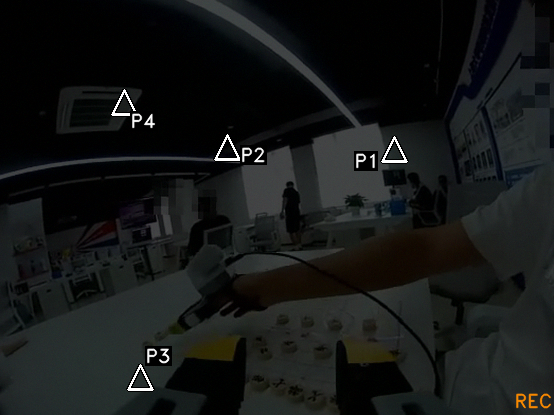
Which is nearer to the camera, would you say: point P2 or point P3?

point P3

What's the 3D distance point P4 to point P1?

15.5 feet

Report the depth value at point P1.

13.7 feet

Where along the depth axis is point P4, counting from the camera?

6.0 feet

